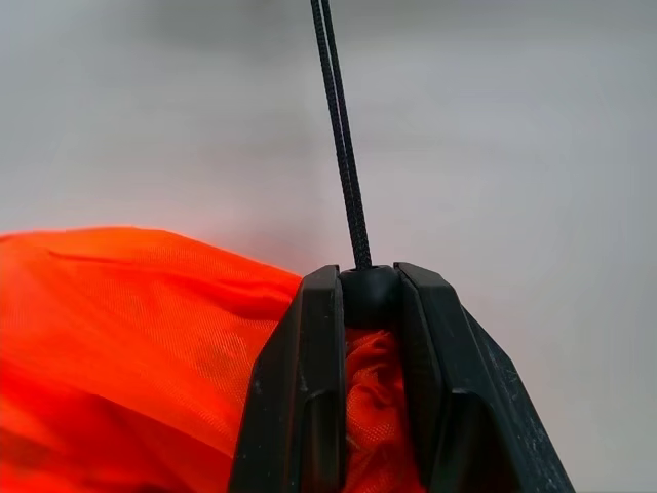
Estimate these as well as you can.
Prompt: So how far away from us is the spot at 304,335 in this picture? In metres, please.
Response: Approximately 0.068 m

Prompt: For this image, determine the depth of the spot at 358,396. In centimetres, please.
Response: Approximately 7.9 cm

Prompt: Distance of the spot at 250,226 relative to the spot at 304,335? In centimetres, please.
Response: Approximately 7.1 cm

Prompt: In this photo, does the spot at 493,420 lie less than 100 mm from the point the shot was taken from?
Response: Yep

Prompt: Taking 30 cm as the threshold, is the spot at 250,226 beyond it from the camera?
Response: Nope

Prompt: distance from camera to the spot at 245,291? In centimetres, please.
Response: Approximately 10.3 cm

